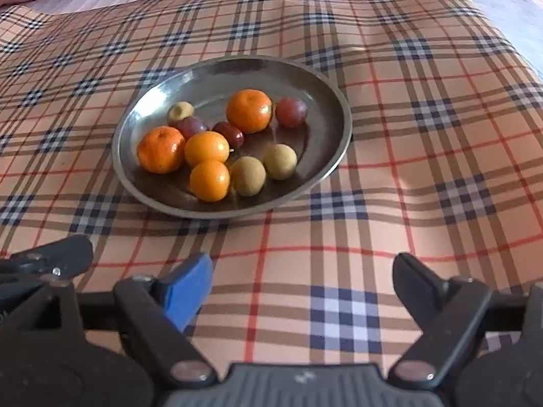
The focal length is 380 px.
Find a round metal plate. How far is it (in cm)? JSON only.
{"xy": [205, 85], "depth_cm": 38.7}
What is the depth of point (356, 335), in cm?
18.9
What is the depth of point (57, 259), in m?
0.136
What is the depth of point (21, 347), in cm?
5.1
